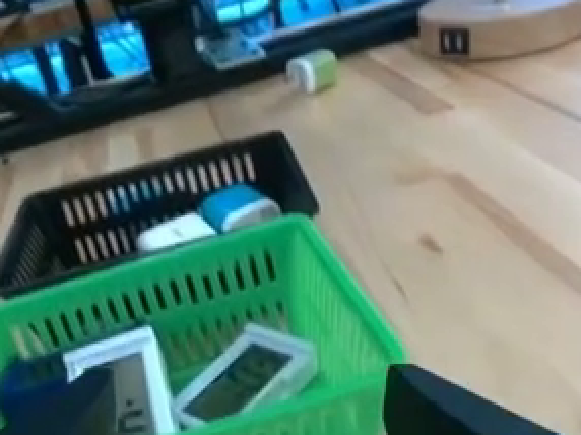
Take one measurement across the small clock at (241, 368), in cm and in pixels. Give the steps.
True size ≈ 5.3 cm
Endpoints: (188, 386), (314, 346)
Apparent size = √((314 - 188)² + (386 - 346)²) = 132 px
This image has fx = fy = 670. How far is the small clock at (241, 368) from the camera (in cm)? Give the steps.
Distance from the camera = focal length · true size / apparent size = 670 · 5.3 / 132 = 26.9 cm
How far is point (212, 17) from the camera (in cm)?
67.5
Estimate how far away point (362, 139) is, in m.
0.473
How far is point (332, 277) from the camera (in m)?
0.241
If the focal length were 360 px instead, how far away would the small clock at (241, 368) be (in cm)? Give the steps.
Distance from the camera = focal length · true size / apparent size = 360 · 5.3 / 132 = 14.5 cm
